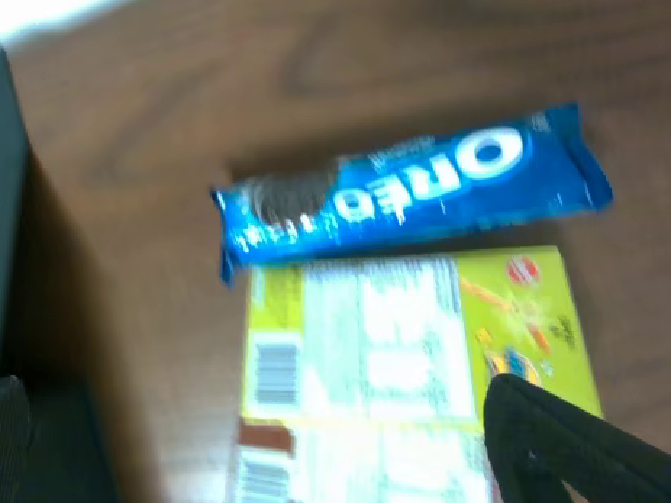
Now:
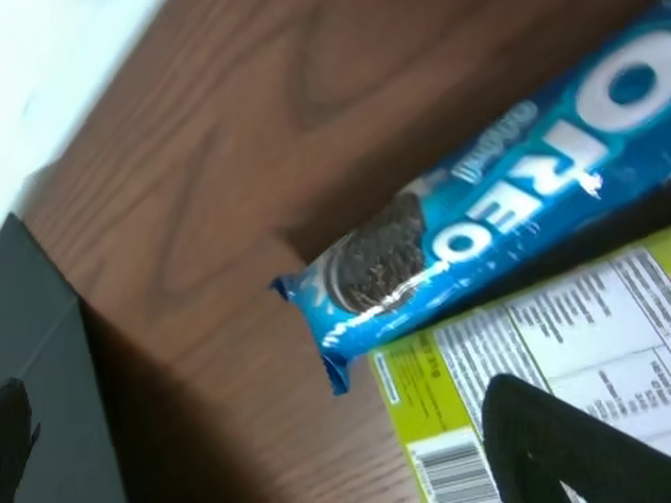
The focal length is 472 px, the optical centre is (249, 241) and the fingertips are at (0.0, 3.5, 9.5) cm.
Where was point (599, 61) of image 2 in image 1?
[477, 131]
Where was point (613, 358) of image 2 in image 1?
[406, 315]
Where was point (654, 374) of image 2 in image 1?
[424, 331]
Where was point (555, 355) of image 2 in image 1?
[375, 302]
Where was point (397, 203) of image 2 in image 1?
[324, 163]
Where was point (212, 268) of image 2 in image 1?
[158, 165]
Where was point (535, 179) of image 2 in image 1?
[414, 181]
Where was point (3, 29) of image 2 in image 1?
out of view
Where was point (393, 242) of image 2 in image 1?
[311, 185]
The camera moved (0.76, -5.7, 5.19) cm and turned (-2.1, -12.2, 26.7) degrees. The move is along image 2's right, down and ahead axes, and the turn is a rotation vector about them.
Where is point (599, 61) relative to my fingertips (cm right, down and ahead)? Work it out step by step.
Match in image 1: (477, 131)
Lens distortion: small
With the camera's turn undone = (477, 131) rotated by (2.1, 12.2, -26.7) degrees = (524, -31)
Shift in y = -31 − 61 = -92 px
Pixels from centre = -31 − 241 = -272 px
Depth = (focal length × move down − pixels from centre × move ahead) ÷ shift = (472 × (-5.7) − (-272) × 5.19) ÷ (-92) = (-2690.4 − (-1411.68)) ÷ (-92) = -1278.72 ÷ (-92) = 13.9 cm
Right of the camera ≈ 10.5 cm
Down from the camera ≈ -5.4 cm
From the fingertips = (right, down, depth) − fingertips = (10.5, -5.4, 13.9) − (0.0, 3.5, 9.5) = (10.5, -8.9, 4.4) cm
If I closed now, would that point be between the fingertips? no
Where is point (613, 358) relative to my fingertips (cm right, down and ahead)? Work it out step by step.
Match in image 1: (406, 315)
Lens distortion: small
With the camera's turn undone = (406, 315) rotated by (2.1, 12.2, -26.7) degrees = (539, 194)
Shift in y = 194 − 358 = -164 px
Pixels from centre = 194 − 241 = -47 px
Depth = (focal length × move down − pixels from centre × move ahead) ÷ shift = (472 × (-5.7) − (-47) × 5.19) ÷ (-164) = (-2690.4 − (-243.93)) ÷ (-164) = -2446.47 ÷ (-164) = 14.9 cm
Right of the camera ≈ 11.7 cm
Down from the camera ≈ 3.8 cm
From the fingertips = (right, down, depth) − fingertips = (11.7, 3.8, 14.9) − (0.0, 3.5, 9.5) = (11.7, 0.3, 5.4) cm
If I closed now, would that point be between the fingertips? no
